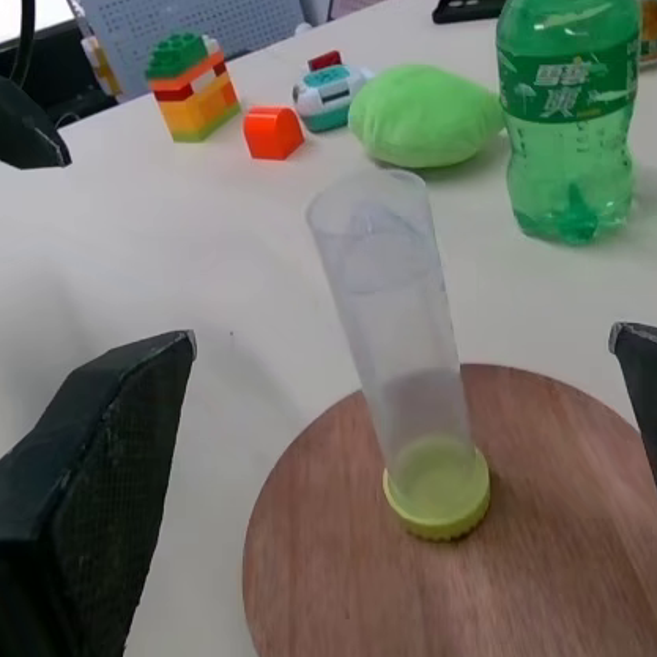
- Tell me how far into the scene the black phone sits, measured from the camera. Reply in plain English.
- Its depth is about 27.1 inches.
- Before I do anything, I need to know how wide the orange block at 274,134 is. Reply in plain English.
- I'd put it at 1.9 inches.
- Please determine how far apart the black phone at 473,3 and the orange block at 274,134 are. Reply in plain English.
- The distance is about 13.2 inches.
